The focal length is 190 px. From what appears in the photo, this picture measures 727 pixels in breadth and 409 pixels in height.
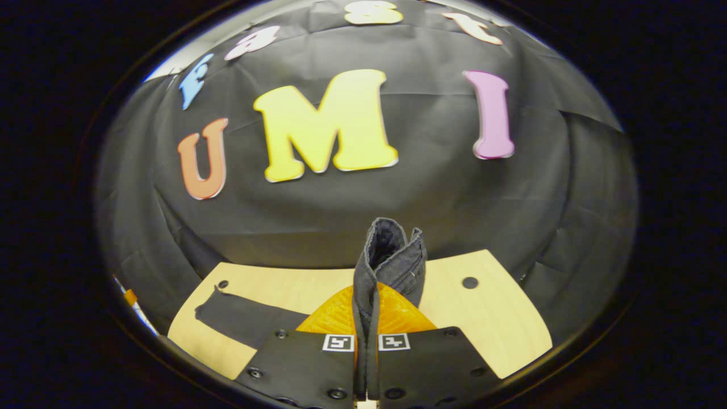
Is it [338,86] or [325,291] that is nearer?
[338,86]

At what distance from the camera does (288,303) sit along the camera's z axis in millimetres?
442

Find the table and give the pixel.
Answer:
[499,324]

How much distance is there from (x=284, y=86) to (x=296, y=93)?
0.184 ft

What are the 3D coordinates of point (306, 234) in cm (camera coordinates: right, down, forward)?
(-17.1, 8.4, 51.7)

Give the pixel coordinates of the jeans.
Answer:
(389, 255)

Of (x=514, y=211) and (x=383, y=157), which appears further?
(x=514, y=211)

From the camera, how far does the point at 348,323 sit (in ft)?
0.265

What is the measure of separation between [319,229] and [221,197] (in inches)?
14.59

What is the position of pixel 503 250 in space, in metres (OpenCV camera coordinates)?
(0.545, 0.181, 0.544)

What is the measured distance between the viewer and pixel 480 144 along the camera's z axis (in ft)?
1.302

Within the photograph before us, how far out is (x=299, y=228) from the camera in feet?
1.665

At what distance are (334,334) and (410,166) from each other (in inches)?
16.73

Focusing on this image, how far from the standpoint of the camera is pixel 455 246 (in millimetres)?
557

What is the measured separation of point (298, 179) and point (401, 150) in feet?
0.897

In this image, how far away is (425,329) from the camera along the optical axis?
72mm

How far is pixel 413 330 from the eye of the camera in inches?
2.84

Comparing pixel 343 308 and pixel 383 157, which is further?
pixel 383 157

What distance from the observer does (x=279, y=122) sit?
0.390 metres
